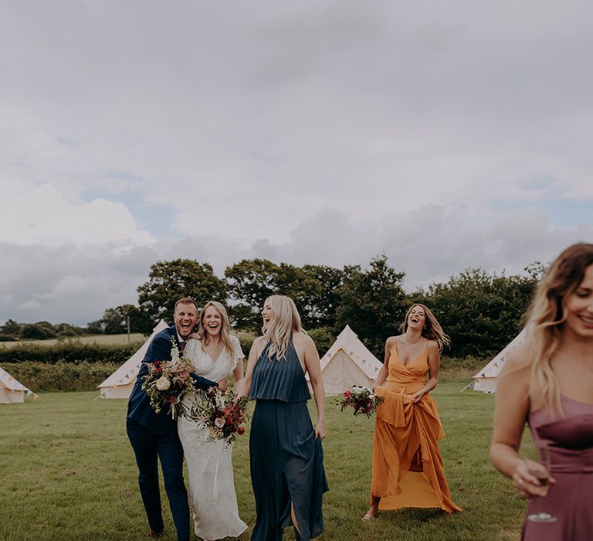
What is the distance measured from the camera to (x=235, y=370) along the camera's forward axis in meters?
6.55

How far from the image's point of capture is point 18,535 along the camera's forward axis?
6.46 meters

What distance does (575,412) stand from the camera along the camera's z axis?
2434mm

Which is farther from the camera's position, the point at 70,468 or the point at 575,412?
the point at 70,468

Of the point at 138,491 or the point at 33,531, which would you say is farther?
the point at 138,491

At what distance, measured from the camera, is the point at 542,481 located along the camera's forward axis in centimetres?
223

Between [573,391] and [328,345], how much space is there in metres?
36.2

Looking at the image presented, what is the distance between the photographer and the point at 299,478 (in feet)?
17.7

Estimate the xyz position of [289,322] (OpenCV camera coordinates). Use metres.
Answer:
(-0.07, 0.49, 5.69)

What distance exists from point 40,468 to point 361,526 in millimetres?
5987

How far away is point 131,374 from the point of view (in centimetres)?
2306

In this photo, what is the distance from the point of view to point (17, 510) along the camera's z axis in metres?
7.41

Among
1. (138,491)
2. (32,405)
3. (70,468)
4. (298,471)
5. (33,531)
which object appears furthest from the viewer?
(32,405)

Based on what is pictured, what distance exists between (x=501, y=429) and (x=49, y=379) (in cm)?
2880

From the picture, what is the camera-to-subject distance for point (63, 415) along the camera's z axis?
57.4ft

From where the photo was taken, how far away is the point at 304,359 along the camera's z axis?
5.68 m

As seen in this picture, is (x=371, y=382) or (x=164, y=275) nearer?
(x=371, y=382)

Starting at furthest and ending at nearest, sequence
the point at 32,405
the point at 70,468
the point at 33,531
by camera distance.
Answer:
1. the point at 32,405
2. the point at 70,468
3. the point at 33,531

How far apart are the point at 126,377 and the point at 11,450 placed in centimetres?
1148

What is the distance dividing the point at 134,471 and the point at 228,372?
171 inches

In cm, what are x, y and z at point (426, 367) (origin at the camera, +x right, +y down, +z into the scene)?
(158, 118, 731)

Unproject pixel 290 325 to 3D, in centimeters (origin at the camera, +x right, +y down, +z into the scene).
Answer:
(-6, 53, 572)

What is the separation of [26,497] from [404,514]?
502 cm
